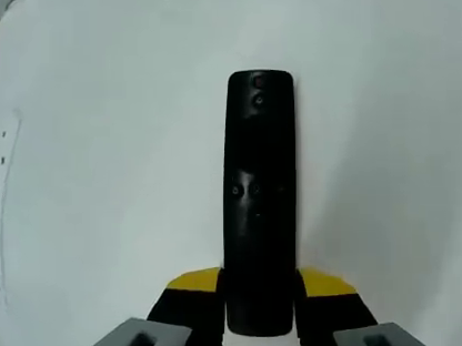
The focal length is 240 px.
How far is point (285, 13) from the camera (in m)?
0.146
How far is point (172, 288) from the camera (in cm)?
8.1
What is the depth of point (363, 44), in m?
0.140
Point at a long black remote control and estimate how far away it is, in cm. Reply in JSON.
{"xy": [260, 133], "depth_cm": 10.9}
